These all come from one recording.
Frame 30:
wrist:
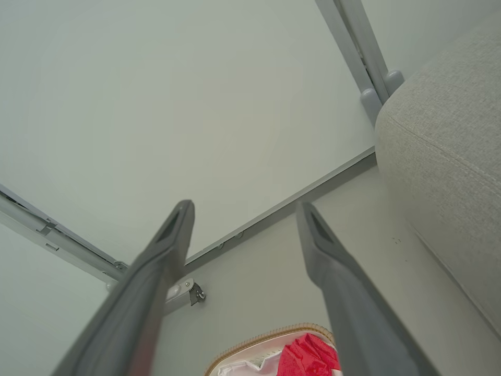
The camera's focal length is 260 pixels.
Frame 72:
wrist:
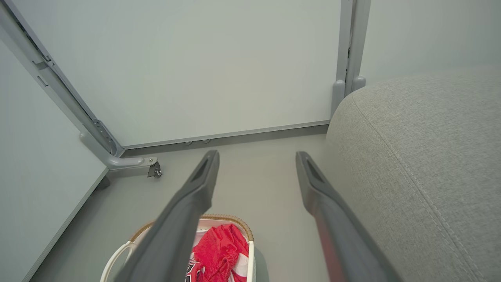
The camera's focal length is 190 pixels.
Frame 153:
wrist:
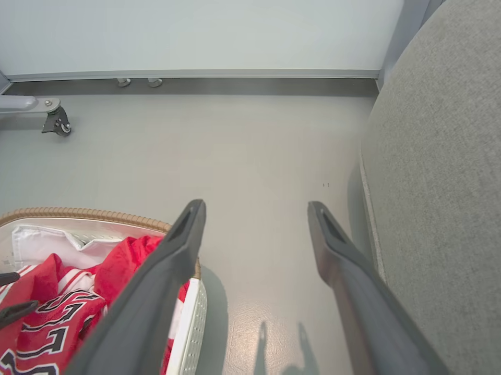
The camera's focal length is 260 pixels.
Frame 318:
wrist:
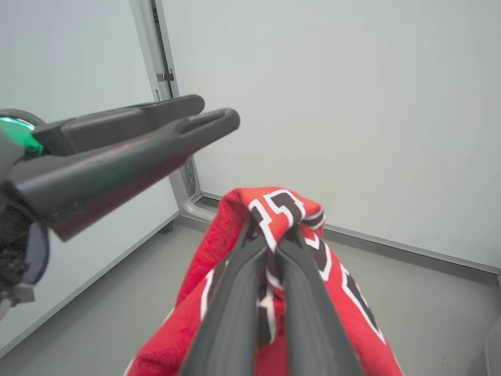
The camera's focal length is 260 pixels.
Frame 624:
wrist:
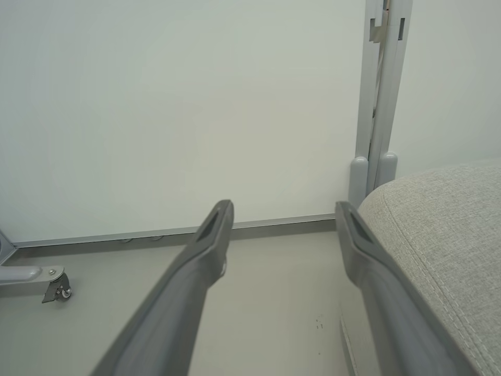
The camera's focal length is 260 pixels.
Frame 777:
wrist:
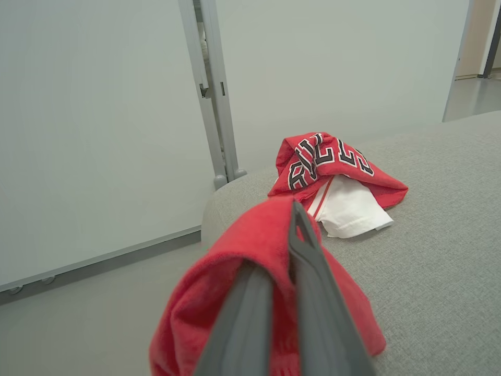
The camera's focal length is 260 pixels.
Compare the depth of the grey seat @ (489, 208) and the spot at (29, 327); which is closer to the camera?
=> the grey seat @ (489, 208)
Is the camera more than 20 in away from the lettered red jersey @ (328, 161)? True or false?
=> false
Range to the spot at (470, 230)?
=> approximately 11.5 in
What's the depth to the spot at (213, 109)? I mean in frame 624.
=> approximately 20.3 in
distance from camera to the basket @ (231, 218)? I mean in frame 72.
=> approximately 16.6 in
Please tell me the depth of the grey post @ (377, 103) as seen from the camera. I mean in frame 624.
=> approximately 19.5 in
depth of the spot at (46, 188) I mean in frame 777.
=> approximately 25.9 in
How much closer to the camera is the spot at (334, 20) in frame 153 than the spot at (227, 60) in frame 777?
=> 8.2 in
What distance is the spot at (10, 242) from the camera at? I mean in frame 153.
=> approximately 12.3 in
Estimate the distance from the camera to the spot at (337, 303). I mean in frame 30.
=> approximately 2.9 in
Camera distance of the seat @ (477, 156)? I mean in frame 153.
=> approximately 6.2 in
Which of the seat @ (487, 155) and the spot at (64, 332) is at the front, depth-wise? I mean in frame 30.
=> the seat @ (487, 155)
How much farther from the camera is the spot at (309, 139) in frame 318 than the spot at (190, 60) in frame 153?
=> 4.4 in
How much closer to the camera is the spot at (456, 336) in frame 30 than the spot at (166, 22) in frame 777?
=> 7.0 in
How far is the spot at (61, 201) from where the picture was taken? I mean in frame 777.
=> approximately 26.8 in
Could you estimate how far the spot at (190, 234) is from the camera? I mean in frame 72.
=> approximately 2.8 in
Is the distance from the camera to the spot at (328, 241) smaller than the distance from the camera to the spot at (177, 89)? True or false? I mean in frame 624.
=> false
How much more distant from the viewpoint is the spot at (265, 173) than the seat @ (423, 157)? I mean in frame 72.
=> approximately 18.3 in
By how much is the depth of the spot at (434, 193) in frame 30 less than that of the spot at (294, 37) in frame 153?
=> 7.9 in
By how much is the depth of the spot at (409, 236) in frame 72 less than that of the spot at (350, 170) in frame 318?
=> 17.3 in
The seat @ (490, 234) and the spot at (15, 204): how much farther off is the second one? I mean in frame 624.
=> approximately 18.6 in
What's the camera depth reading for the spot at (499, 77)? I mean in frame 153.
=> approximately 6.1 in
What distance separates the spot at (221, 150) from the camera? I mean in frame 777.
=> approximately 30.8 in
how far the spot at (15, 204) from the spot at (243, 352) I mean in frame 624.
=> approximately 25.6 in
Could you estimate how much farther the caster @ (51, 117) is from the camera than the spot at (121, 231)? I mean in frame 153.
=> approximately 9.9 in
